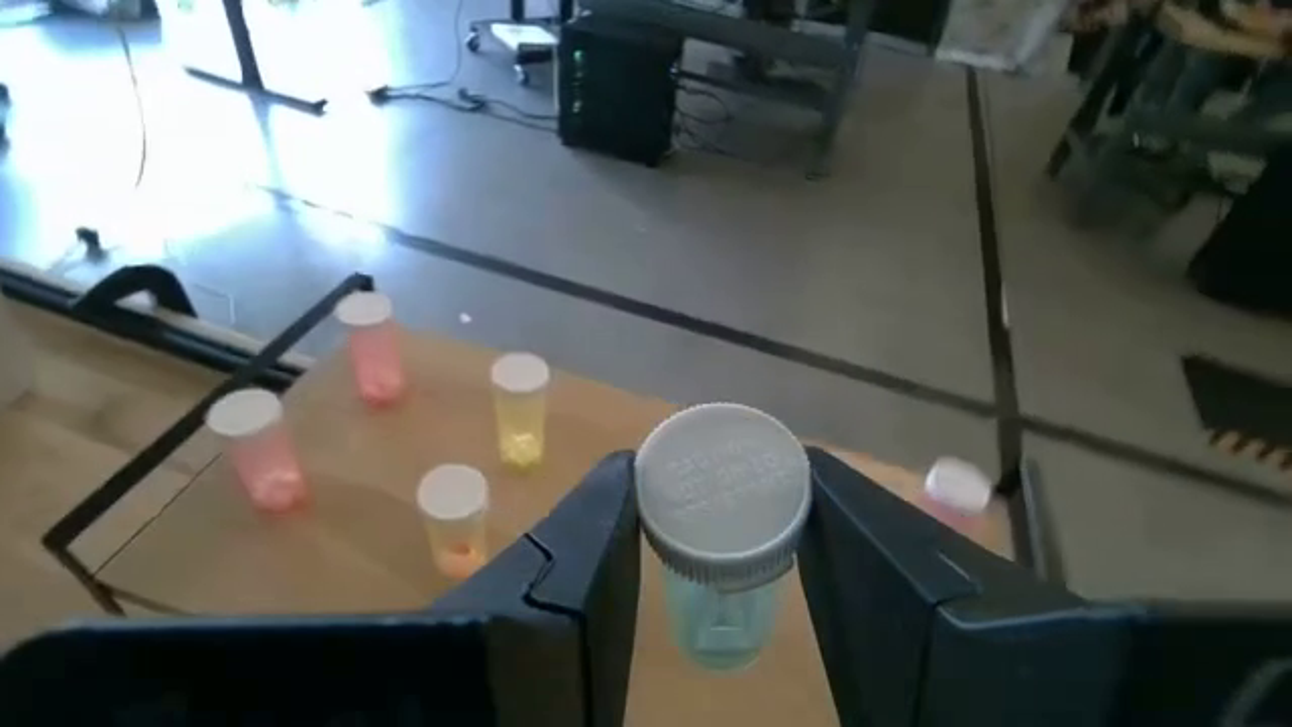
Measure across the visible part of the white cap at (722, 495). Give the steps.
Actual size ~ 2.7 cm
Edge pixels: (722, 404), (722, 588)
Size in the image = 588 - 404 = 184 px
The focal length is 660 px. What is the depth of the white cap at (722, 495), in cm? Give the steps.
Depth = focal length * actual size / size in the image = 660 * 2.7 / 184 = 9.7 cm
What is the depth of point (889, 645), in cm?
6.9
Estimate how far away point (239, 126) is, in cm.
259.7
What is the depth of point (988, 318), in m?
2.311
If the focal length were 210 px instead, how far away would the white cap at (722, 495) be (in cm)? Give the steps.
Depth = focal length * actual size / size in the image = 210 * 2.7 / 184 = 3.1 cm
